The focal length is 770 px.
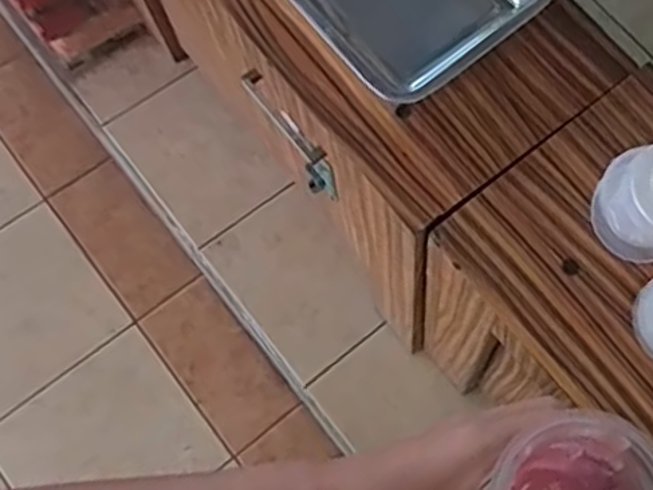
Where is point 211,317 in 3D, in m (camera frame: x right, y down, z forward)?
(-0.183, 0.121, 1.382)

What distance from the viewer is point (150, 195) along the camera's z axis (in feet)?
4.68

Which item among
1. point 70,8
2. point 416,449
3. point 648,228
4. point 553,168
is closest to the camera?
point 416,449

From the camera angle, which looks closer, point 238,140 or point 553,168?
point 553,168

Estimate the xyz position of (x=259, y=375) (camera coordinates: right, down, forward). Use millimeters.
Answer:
(-99, 212, 1324)

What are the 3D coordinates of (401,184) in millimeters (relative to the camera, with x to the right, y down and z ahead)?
(74, -57, 725)

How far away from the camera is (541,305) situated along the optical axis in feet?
2.22

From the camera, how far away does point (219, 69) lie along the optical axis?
1.35m

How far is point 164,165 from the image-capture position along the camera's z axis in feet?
4.63

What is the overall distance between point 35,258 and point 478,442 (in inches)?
48.97

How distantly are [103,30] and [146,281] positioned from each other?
1.459 feet

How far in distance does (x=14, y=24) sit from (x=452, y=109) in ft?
3.56

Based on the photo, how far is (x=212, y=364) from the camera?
135.3cm

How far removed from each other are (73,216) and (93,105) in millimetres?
201

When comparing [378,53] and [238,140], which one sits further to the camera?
[238,140]

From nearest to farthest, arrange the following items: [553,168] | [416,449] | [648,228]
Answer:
1. [416,449]
2. [648,228]
3. [553,168]

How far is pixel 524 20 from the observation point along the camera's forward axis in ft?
2.37

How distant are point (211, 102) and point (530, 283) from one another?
85.0 cm

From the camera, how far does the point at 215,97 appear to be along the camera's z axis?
1.39 meters

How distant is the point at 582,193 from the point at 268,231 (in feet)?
2.31

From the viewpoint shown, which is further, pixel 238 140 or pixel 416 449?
pixel 238 140

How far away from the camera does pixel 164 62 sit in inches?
56.35

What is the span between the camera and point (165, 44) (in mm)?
1441
